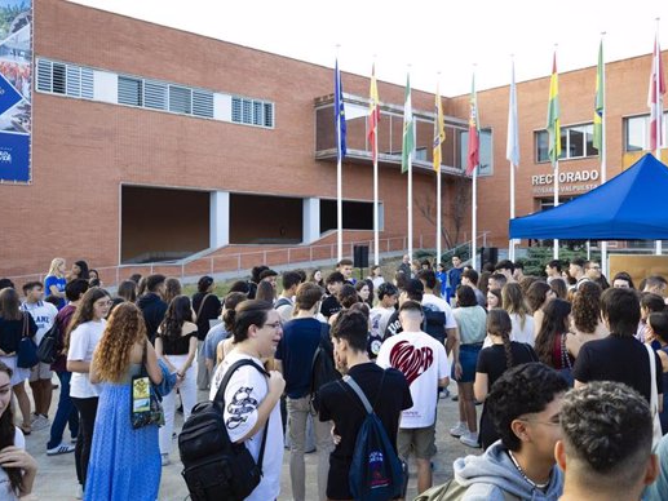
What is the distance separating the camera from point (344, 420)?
3.89 m

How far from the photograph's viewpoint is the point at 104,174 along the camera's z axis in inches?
920

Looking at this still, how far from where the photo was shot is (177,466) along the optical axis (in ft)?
21.0

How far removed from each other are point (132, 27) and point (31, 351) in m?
19.8

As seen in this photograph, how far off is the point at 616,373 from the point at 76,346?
14.0 feet

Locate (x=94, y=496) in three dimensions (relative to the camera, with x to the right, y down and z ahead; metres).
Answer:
(-1.70, 1.76, 4.51)

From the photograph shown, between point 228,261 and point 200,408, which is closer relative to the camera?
point 200,408

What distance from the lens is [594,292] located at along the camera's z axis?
4660 millimetres

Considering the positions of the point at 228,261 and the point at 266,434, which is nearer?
the point at 266,434

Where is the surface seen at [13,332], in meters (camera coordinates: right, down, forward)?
(-3.53, 0.91, 7.05)

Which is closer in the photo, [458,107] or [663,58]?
[663,58]

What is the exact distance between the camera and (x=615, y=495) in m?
1.59

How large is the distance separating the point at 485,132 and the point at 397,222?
23.0 feet

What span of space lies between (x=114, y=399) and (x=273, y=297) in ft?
10.2

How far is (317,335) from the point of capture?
214 inches

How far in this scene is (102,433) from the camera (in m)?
4.57

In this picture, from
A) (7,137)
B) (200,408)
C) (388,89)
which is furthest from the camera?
(388,89)

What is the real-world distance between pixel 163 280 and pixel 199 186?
60.4ft

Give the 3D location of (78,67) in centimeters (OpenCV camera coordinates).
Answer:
(-912, -654, 2265)

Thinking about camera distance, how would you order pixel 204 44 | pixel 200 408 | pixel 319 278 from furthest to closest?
pixel 204 44 → pixel 319 278 → pixel 200 408

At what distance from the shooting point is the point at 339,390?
3.92m

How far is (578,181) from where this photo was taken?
95.9 feet

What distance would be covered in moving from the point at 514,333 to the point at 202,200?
26635 mm
